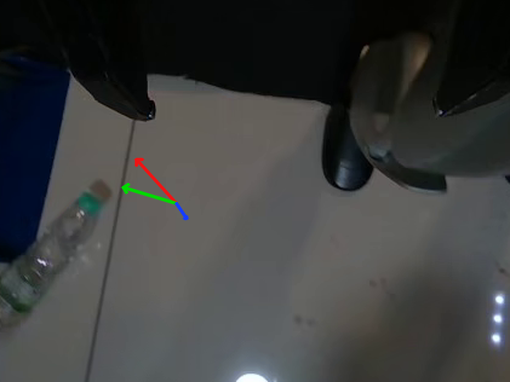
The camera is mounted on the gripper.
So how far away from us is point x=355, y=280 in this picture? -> 0.622 m
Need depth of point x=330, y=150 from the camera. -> 0.609 m
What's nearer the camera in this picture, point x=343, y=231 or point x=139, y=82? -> Point x=139, y=82
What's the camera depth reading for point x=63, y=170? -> 0.610 m
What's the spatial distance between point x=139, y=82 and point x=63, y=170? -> 0.554 m
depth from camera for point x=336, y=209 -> 0.622 m
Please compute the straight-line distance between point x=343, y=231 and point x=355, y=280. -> 0.061 m
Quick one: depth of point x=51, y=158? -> 0.613 m
